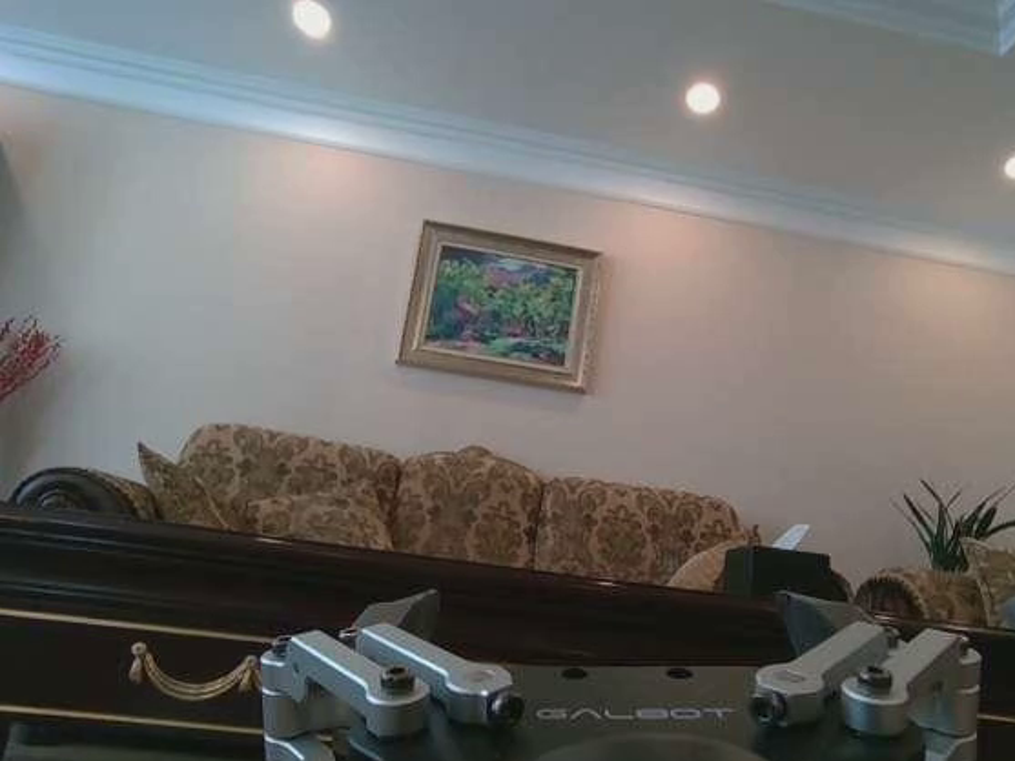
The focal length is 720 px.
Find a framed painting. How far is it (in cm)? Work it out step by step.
Pixel: (503, 304)
Endpoints: (410, 291), (595, 321)
Apparent size = √((595 − 410)² + (321 − 291)²) = 187 px
Physical size ≈ 82.3 cm
Distance = focal length × physical size / apparent size = 720 × 82.3 / 187 = 316.9 cm
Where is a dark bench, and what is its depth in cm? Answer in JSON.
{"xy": [219, 585], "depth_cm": 74.8}
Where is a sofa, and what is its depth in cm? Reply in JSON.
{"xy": [456, 510], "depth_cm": 264.2}
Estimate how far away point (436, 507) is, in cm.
263.7
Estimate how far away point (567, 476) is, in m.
3.064
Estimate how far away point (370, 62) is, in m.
2.996
